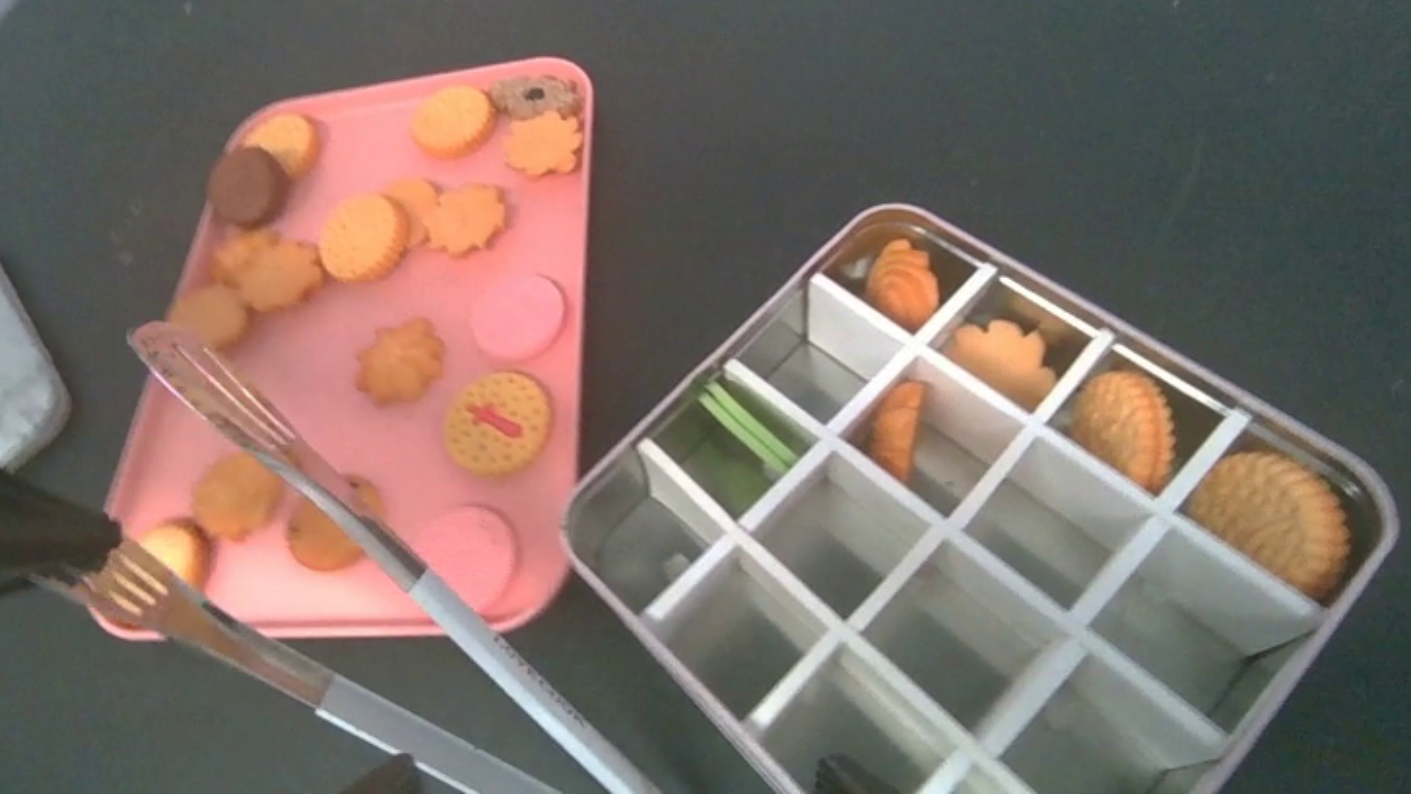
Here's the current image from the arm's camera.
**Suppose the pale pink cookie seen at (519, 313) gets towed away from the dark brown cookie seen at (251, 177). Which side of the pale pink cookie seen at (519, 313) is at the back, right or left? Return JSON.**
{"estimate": "left"}

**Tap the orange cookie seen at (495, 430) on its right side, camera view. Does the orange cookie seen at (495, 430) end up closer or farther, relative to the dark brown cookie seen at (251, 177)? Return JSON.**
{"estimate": "closer"}

